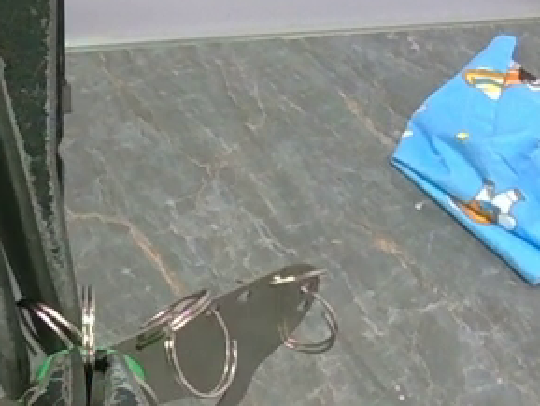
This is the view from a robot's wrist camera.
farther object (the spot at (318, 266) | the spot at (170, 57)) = The spot at (170, 57)
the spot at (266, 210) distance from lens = 64 centimetres
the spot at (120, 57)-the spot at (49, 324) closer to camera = The spot at (49, 324)
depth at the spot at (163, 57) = 76 centimetres
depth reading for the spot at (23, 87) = 15 centimetres
